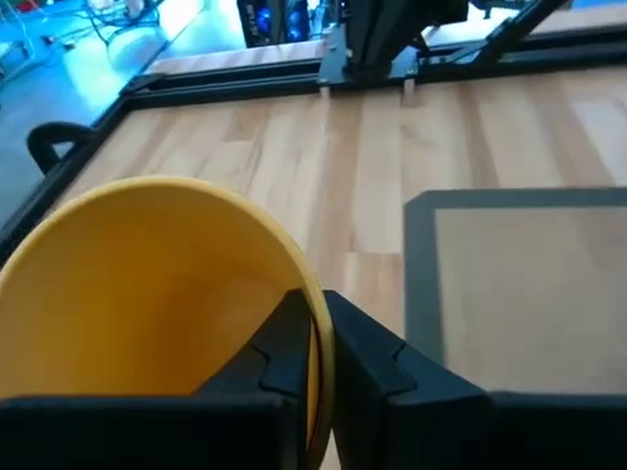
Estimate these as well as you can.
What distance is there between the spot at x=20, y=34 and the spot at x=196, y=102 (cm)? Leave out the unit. 476.8
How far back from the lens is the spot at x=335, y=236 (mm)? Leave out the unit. 392
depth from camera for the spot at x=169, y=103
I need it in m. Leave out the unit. 0.642
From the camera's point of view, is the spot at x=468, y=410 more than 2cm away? yes
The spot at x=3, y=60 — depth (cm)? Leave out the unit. 373.8
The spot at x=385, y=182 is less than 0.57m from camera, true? yes
